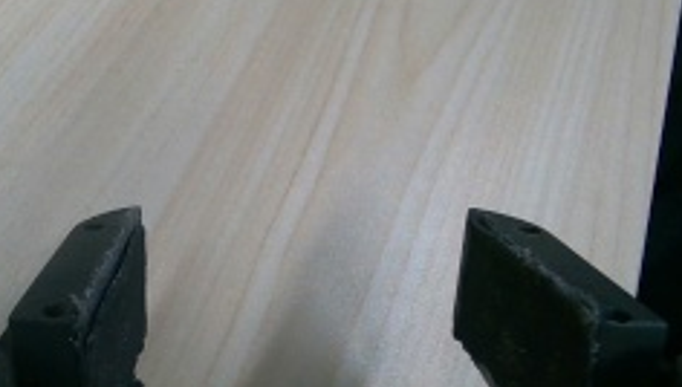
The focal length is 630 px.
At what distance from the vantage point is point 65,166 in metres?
0.122

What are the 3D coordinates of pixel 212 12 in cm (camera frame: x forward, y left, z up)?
(14.9, 3.1, 4.4)

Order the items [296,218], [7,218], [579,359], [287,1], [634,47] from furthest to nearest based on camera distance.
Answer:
[634,47], [287,1], [296,218], [7,218], [579,359]

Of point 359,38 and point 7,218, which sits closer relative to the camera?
point 7,218

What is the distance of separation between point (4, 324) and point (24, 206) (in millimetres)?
24

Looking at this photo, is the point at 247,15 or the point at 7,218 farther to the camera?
the point at 247,15

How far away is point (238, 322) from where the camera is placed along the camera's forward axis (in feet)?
0.402

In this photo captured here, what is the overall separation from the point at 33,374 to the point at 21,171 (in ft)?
0.224

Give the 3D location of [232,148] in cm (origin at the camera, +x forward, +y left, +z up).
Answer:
(13.7, 2.4, 1.0)

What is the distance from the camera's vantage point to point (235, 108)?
14.1 centimetres

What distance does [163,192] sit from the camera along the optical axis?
12.8 cm

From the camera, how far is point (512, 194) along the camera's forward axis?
158mm

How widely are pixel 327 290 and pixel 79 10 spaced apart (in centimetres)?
8.5

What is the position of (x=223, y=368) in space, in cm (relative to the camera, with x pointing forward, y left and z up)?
(11.8, 2.3, -3.4)

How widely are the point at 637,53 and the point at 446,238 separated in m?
0.090

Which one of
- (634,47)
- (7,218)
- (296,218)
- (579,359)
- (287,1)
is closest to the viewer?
(579,359)

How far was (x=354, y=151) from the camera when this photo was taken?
14.7cm

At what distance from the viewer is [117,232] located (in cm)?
8.4

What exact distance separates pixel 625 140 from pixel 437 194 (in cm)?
6.0

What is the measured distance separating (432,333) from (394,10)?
84mm

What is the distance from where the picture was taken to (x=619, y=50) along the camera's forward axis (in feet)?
0.625

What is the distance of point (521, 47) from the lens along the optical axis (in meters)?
0.178

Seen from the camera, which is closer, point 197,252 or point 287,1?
point 197,252
